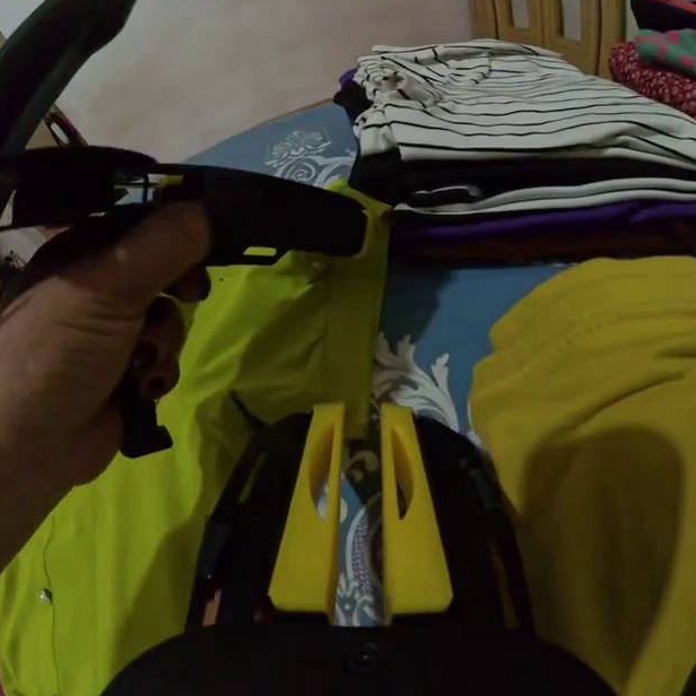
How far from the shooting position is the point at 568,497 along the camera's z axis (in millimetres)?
96

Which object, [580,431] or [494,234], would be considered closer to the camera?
[580,431]

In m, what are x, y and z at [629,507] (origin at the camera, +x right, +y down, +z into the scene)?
(0.102, 0.051, 0.075)

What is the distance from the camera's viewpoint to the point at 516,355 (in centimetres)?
14.7

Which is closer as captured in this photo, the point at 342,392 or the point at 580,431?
the point at 580,431

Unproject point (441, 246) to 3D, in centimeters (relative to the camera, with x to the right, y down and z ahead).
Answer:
(7.7, -8.8, 26.0)

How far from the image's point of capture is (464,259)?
27.2 cm

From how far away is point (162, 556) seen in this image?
204 millimetres

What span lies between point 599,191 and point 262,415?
0.324 metres

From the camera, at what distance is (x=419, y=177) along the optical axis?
0.743 ft

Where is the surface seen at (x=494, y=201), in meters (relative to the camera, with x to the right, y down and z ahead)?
(0.108, -0.116, 0.220)

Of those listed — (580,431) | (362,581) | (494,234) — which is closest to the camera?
(580,431)

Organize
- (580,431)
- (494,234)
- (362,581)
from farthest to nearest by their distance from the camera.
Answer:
(494,234), (362,581), (580,431)

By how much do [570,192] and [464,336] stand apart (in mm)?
149

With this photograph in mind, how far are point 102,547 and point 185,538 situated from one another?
13.8cm

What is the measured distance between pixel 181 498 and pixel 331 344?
0.182 m

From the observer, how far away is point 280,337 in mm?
269

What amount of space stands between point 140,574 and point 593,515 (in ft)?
1.109

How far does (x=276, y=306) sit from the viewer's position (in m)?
0.281

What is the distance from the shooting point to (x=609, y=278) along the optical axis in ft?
0.390

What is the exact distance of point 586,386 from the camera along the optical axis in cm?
10.3

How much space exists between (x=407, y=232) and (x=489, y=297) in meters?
0.087

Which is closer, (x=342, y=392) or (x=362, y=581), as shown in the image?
(x=362, y=581)
